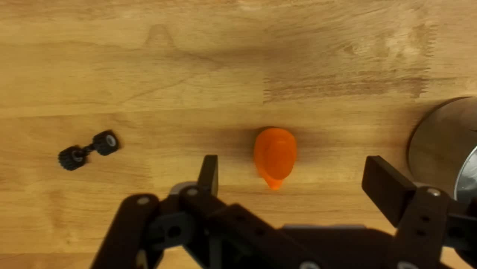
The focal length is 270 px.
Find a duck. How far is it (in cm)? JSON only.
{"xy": [275, 153], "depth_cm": 22.5}
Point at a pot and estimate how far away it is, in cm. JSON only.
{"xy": [433, 146], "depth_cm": 21.2}
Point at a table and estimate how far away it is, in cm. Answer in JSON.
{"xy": [223, 89], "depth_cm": 23.7}
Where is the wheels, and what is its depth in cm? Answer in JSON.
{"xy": [88, 149], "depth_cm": 25.0}
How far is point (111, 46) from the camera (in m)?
0.232
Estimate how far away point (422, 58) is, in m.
0.222
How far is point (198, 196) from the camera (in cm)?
11.1
